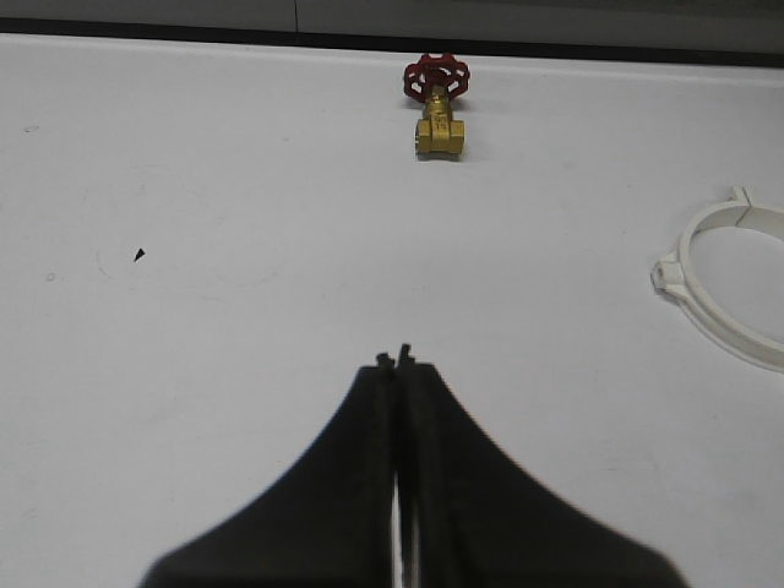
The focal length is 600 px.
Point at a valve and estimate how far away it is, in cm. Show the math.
Pixel: (434, 80)
Edges: (433, 151), (436, 56)
Span in the image = sqrt((436 - 433)**2 + (151 - 56)**2) = 95 px
Actual span ~ 7.3 cm
Depth = focal length * actual span / span in the image = 600 * 7.3 / 95 = 46.1 cm
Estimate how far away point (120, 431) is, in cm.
31.7
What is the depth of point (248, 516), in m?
0.07
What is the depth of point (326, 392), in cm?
33.7
